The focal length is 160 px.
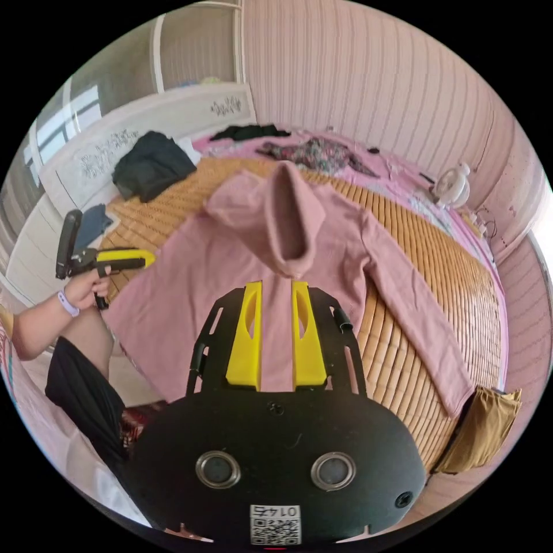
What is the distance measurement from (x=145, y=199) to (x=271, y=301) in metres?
0.744

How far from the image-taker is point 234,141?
3.067 ft

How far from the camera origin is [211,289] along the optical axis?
1.036 feet

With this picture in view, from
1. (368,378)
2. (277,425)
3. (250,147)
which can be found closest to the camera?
(277,425)

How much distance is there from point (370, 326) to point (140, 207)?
918 mm

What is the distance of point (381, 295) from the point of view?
0.991 ft

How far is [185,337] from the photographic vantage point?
0.263 meters

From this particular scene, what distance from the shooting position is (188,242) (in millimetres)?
386

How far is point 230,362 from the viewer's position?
0.210 ft

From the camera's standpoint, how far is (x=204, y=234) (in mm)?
398

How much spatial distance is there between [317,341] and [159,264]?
1.413ft

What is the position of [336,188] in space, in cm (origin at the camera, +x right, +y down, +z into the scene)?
(23.1, -35.8, 54.2)

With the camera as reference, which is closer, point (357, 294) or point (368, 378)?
point (368, 378)

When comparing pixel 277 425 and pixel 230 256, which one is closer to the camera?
pixel 277 425

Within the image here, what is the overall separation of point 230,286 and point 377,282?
30.9cm

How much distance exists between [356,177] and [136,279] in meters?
0.929

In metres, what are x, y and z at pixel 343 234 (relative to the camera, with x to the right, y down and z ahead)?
(0.172, -0.122, 0.391)

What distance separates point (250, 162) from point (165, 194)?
436mm

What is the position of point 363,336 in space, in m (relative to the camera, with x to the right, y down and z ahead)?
(0.163, 0.103, 0.268)

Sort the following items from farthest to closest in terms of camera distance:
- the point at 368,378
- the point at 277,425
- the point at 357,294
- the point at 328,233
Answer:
the point at 328,233, the point at 357,294, the point at 368,378, the point at 277,425

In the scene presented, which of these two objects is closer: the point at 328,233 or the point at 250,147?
the point at 328,233

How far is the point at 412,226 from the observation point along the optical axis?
457 millimetres

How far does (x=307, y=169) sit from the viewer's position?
2.084 ft
